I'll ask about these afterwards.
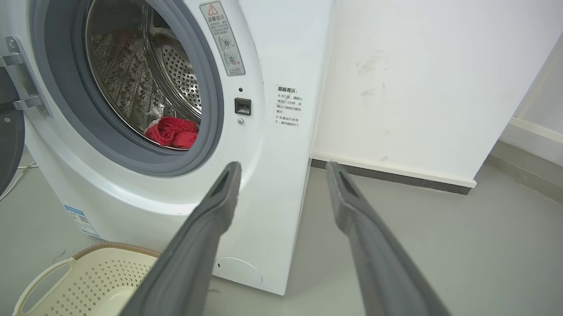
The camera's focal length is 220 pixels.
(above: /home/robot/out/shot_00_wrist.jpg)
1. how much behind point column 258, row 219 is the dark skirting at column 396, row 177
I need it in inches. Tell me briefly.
The dark skirting at column 396, row 177 is farther by 21.9 inches.
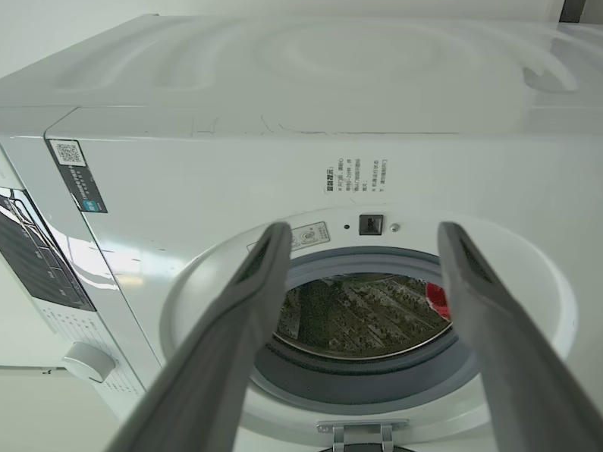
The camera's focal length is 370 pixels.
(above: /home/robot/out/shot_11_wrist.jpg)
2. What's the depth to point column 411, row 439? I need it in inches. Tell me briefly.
It's roughly 23.6 inches from the lens.
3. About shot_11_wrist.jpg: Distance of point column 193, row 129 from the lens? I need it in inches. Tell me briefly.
Estimated at 11.3 inches.
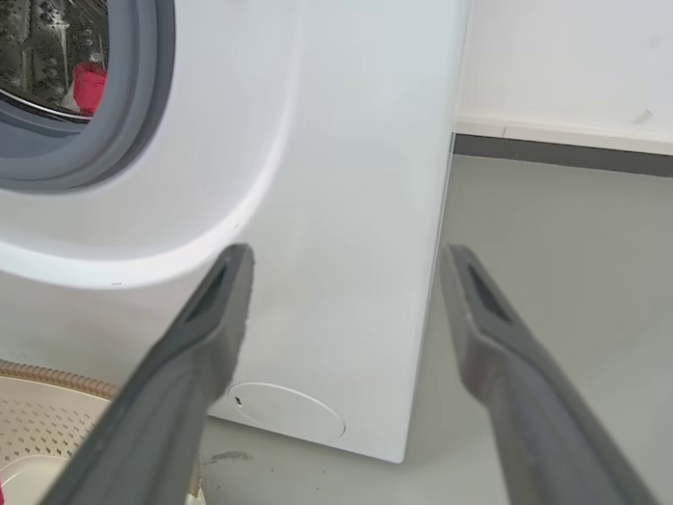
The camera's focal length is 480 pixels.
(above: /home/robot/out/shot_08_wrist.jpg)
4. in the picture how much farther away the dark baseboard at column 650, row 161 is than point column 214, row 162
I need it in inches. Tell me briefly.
Just about 20.4 inches.
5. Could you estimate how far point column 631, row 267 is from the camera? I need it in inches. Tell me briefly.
About 26.7 inches.
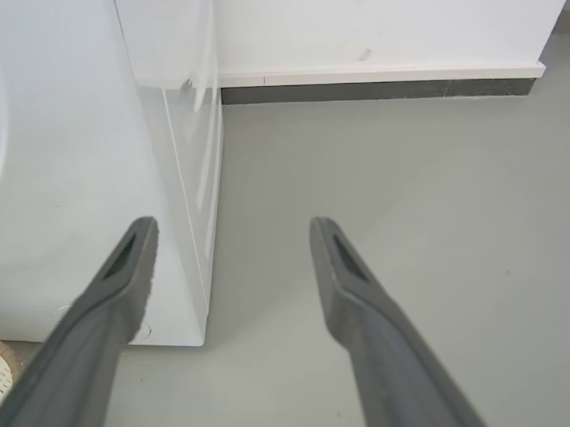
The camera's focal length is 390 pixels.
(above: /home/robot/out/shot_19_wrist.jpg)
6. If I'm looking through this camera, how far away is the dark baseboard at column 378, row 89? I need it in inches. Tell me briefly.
Somewhere near 35.2 inches.
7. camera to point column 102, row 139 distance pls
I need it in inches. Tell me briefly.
Roughly 9.0 inches.
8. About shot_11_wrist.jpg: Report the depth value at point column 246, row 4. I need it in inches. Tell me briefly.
Approximately 29.5 inches.
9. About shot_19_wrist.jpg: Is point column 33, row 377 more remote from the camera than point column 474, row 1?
no
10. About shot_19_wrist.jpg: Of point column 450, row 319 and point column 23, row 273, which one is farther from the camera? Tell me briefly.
Point column 450, row 319 is the more distant one.
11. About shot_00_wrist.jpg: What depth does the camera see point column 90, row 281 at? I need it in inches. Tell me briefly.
That's 18.1 inches.
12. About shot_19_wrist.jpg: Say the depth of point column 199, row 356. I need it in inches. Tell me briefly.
19.9 inches or so.
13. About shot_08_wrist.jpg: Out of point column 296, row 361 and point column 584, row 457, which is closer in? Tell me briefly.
I'd say point column 584, row 457.
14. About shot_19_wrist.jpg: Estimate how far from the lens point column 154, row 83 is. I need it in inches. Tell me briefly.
Somewhere near 9.7 inches.
